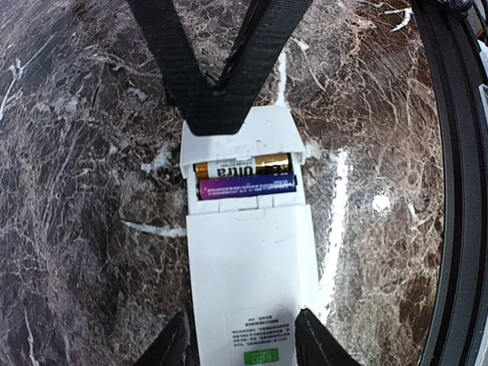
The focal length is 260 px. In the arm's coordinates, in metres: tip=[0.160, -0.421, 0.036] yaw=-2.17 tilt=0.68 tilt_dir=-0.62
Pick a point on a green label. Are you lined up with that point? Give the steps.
Green label: at (267, 356)
Going straight down, the gripper lands at: (243, 318)
Gap right in the picture ≈ 0.009 m
Gap up in the picture ≈ -0.018 m
Picture right, in the arm's axes = (cos(yaw), sin(yaw)) = (cos(-2.17), sin(-2.17)) = (-0.564, -0.826)
Picture up, in the arm's axes = (-sin(yaw), cos(yaw)) = (0.826, -0.564)
Move = gap right × picture right + gap up × picture up = 0.009 × (-0.564, -0.826) + (-0.018) × (0.826, -0.564) = (-0.020, 0.003) m
Target = tip + move = (0.160, -0.421) + (-0.020, 0.003) = (0.140, -0.418) m
Distance to move = √((-0.020)² + 0.003²) = 0.02022 m
Lined up (within 0.02 m)? 0.02022 ≥ 0.02, so no
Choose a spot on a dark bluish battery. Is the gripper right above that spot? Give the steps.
Dark bluish battery: at (280, 183)
Going straight down, the gripper lands at: (243, 318)
Gap right in the picture ≈ 0.017 m
Gap up in the picture ≈ 0.058 m
Picture right, in the arm's axes = (cos(yaw), sin(yaw)) = (cos(-2.17), sin(-2.17)) = (-0.564, -0.826)
Picture up, in the arm's axes = (-sin(yaw), cos(yaw)) = (0.826, -0.564)
Move = gap right × picture right + gap up × picture up = 0.017 × (-0.564, -0.826) + 0.058 × (0.826, -0.564) = (0.038, -0.047) m
Target = tip + move = (0.160, -0.421) + (0.038, -0.047) = (0.198, -0.468) m
Distance to move = √(0.038² + (-0.047)²) = 0.060 m
Lined up (within 0.02 m)? 0.060 ≥ 0.02, so no
